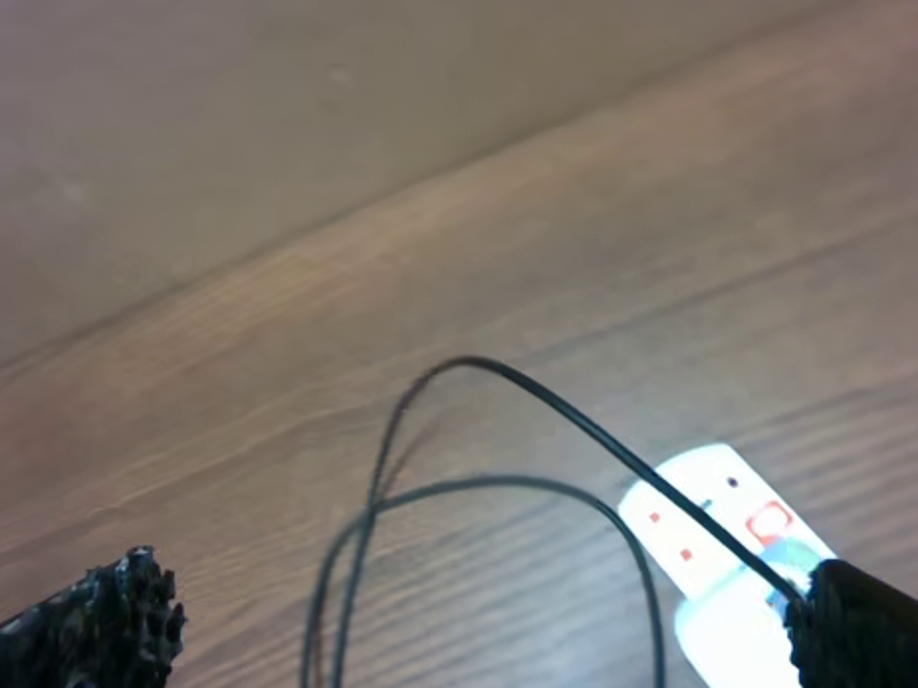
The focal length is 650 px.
[request] Estimate how much forward motion is left before the fingertips draw even with the phone near (728, 617).
[A] 4.7in
[B] 6.7in
[C] 13.5in
[D] 9.5in
[reply] A
[request] Is the phone near (728, 617) left or right of the gripper, and by how much?
[A] 3.7in left
[B] 3.7in right
[reply] B
[request] In the gripper's frame of reference, is the phone near (728, 617) up or down from the jaws' axis, and how much?
[A] 5.2in up
[B] 5.2in down
[reply] B
